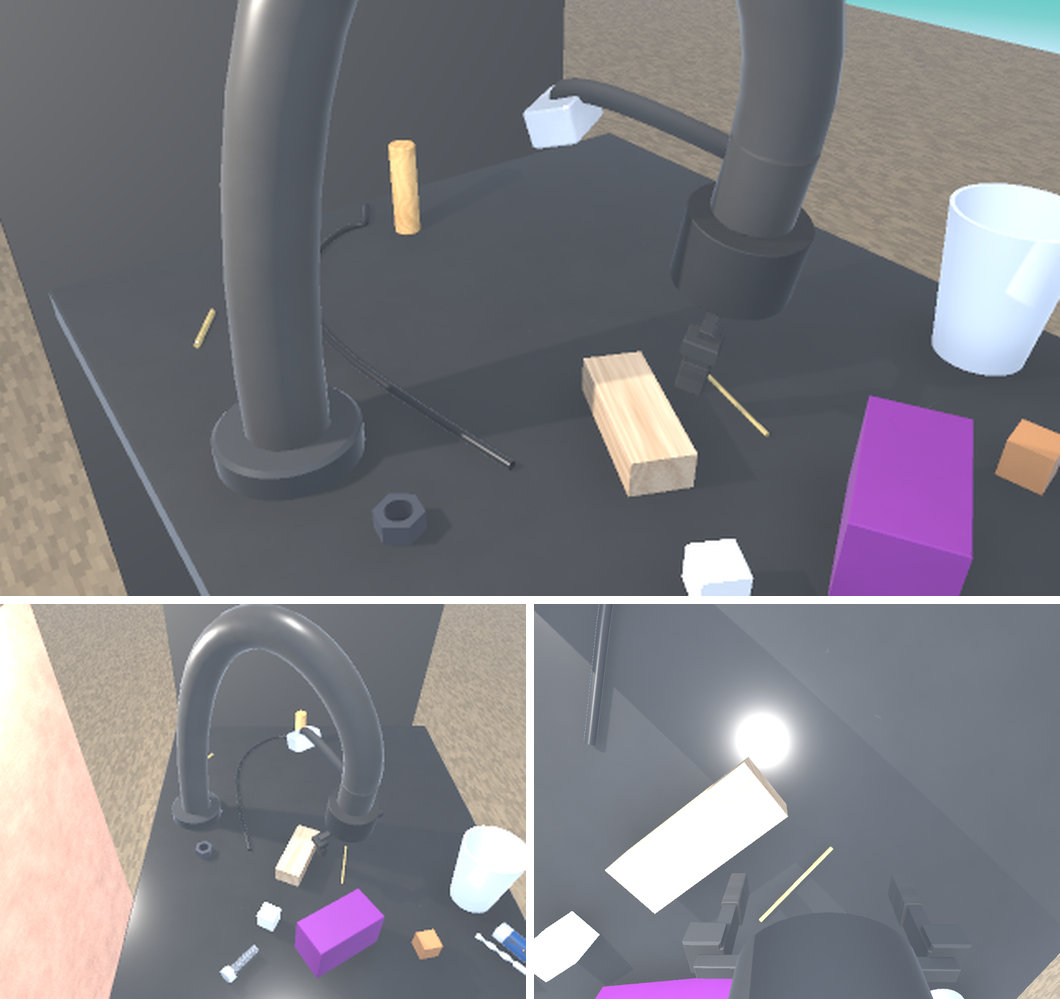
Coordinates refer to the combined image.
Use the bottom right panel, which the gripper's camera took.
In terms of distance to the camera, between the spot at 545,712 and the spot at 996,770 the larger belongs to the spot at 996,770.
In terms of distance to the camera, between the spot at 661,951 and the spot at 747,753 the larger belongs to the spot at 661,951.
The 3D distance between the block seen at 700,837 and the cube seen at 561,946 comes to 0.121 metres.
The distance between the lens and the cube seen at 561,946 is 0.170 metres.
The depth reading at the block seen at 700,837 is 0.154 metres.
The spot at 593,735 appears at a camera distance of 0.153 metres.
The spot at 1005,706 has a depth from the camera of 0.173 metres.
